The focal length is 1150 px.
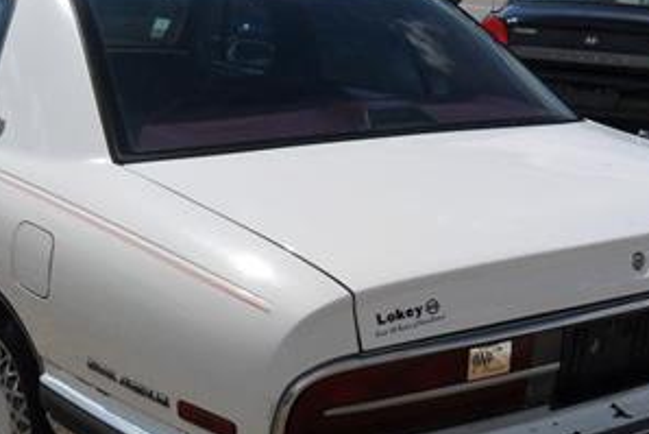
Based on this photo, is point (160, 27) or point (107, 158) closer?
point (107, 158)

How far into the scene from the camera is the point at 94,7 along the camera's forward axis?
3162 mm

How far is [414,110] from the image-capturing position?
327 cm

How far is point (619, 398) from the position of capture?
8.31 feet

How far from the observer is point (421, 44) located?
143 inches

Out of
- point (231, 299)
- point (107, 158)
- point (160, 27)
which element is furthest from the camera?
point (160, 27)

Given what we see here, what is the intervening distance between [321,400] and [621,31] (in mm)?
6329

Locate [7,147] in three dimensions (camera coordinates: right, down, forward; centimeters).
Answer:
(-84, -18, 302)

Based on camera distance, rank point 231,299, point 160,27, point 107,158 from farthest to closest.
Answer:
point 160,27
point 107,158
point 231,299

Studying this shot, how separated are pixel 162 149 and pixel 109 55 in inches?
14.5

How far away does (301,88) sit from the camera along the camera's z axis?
10.5ft

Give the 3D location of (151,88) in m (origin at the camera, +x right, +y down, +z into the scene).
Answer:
(-0.45, -0.34, 3.00)

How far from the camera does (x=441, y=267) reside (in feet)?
7.31

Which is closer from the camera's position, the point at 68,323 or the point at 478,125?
the point at 68,323

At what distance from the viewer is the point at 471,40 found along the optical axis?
377 cm

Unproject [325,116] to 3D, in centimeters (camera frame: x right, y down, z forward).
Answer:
(0, -27, 311)

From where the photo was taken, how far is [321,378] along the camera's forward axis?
83.5 inches

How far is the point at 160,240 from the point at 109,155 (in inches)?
17.9

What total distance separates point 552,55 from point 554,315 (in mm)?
6034

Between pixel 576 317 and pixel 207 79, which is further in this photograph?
pixel 207 79

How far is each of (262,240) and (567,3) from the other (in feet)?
22.0

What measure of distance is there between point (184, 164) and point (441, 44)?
48.9 inches

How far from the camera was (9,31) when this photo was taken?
322 centimetres
